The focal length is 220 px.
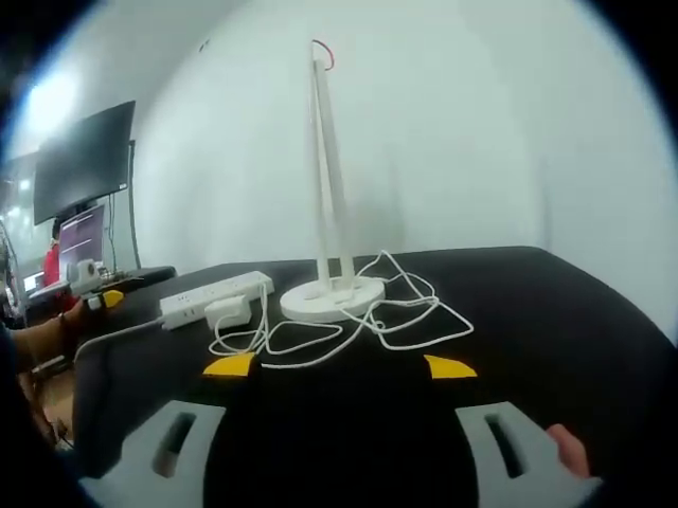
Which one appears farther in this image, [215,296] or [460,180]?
[460,180]

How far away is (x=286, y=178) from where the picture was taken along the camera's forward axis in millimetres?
699

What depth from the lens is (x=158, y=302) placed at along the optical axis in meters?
0.372

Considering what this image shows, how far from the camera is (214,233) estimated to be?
0.933m

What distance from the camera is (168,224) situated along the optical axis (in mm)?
1188

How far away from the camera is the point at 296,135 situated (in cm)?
65.2

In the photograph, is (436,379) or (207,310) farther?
(207,310)

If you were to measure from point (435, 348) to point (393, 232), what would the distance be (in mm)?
454

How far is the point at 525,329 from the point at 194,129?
4.866 feet

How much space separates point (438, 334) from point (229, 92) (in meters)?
1.203

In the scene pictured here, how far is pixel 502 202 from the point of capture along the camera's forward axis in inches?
17.36

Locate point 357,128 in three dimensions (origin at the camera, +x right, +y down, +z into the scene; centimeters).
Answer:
(4.6, -36.1, 56.3)

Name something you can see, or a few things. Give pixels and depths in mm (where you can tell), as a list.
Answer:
- dark monitor (85,159)
- plug (228,309): 237 mm
- power strip (212,293): 312 mm
- lamp (328,169): 289 mm

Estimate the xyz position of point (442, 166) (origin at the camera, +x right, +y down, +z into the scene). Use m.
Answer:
(0.254, -0.224, 0.492)

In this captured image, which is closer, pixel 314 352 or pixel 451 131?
pixel 314 352

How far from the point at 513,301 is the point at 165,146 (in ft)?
6.380

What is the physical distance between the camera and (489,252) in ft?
1.418

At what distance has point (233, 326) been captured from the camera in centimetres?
24.4
